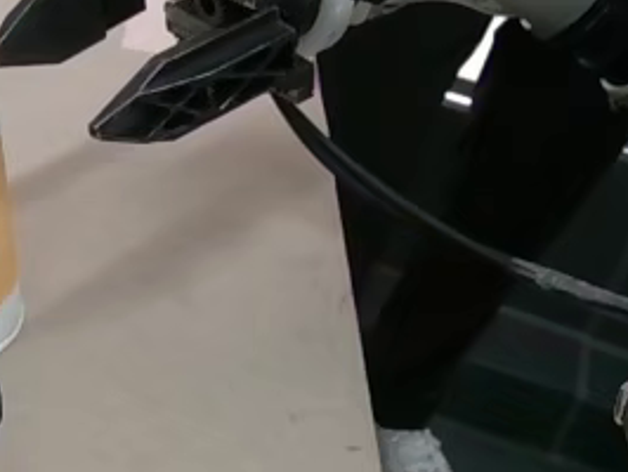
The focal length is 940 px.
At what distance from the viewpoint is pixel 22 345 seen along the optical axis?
13.14 inches

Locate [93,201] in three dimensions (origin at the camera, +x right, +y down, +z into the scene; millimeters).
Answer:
(-100, -15, 421)

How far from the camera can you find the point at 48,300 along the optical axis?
35.8 centimetres

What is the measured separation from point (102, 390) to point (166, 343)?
0.120 feet

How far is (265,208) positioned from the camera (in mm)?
446

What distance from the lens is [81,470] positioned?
0.291 metres

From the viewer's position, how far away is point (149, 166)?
1.502 feet

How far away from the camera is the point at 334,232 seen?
43.8cm

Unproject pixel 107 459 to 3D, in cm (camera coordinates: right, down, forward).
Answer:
(-6.8, 7.3, 29.7)

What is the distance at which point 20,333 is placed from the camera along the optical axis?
0.340 metres

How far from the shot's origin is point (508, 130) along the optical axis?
94.9 cm

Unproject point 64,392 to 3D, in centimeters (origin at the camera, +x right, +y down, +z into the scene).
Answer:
(-8.7, 5.5, 31.9)

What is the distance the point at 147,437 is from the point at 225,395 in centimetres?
3.7

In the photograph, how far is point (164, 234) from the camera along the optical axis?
0.411 metres
